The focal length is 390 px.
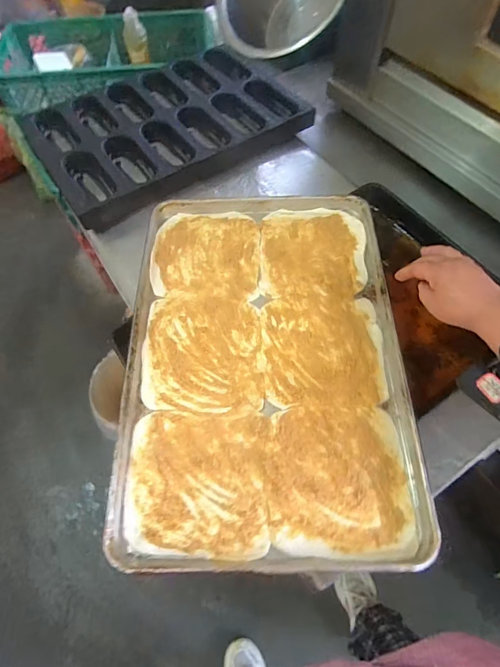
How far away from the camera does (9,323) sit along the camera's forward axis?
161.0 cm

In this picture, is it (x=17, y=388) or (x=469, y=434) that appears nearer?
(x=469, y=434)

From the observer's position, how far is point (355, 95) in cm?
97.1

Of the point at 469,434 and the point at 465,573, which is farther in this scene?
the point at 465,573

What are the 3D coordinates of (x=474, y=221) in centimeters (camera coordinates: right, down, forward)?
(50.2, -25.1, 86.4)

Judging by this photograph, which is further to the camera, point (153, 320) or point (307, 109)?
point (307, 109)

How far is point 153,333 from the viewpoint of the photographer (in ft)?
2.05

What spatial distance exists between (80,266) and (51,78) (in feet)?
2.45

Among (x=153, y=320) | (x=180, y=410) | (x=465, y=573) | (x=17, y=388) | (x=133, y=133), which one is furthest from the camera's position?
(x=17, y=388)

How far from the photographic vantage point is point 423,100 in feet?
2.73

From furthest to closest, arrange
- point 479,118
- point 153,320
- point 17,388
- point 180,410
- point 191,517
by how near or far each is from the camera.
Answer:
point 17,388 > point 479,118 > point 153,320 > point 180,410 > point 191,517

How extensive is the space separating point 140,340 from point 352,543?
41.1 cm

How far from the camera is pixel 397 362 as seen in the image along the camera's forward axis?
22.48 inches

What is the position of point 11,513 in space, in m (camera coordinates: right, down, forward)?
(-0.763, 0.577, 1.240)

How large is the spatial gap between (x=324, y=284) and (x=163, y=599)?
1.01 m

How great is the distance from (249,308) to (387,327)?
0.728 feet

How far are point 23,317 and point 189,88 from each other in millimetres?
1133

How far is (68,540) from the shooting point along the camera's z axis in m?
1.19

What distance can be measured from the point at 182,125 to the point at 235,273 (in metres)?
0.46

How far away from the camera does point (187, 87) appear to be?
1.00 meters

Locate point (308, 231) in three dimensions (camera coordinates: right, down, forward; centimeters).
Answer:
(10.7, -18.7, 71.3)

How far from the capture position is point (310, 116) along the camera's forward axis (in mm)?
932

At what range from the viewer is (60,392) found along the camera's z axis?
4.551ft
